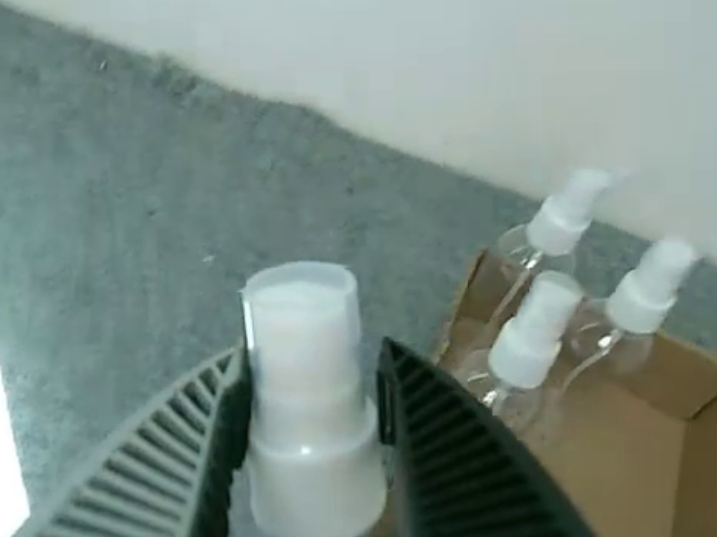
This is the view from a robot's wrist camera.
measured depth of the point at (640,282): 0.309 meters.
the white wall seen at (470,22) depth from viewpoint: 0.444 meters.
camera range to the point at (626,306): 0.315 meters.
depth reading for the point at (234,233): 0.436 meters.
